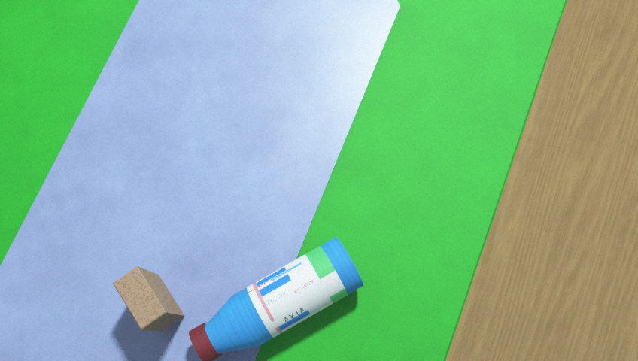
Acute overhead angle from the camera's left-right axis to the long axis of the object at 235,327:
29°
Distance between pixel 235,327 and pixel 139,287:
7.9 cm
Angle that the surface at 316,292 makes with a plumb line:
61°
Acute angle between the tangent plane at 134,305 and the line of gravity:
90°
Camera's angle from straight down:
15°
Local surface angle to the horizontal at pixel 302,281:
5°
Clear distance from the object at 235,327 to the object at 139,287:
1.6 cm
